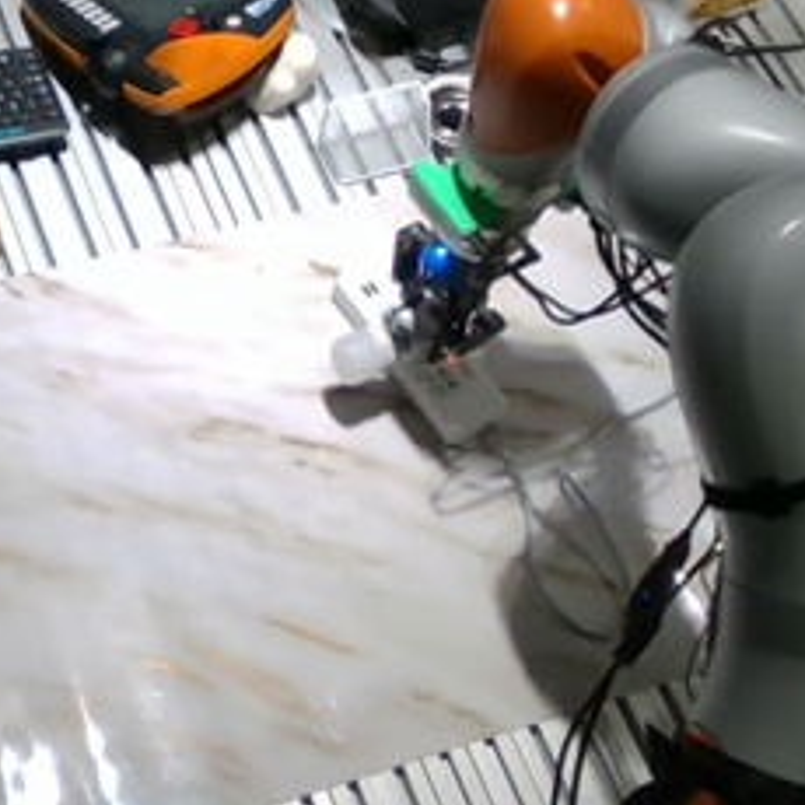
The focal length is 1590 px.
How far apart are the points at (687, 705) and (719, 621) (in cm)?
5.9
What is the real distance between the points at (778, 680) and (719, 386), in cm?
18.2
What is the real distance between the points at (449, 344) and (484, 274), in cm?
11.0
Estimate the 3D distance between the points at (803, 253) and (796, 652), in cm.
23.4
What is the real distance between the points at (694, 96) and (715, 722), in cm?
40.2
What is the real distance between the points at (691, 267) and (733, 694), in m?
0.26
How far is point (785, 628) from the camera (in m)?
0.94
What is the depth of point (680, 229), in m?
1.03
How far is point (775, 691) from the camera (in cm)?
94.4
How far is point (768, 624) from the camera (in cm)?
94.5
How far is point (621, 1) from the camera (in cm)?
119.1
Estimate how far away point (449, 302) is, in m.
1.47
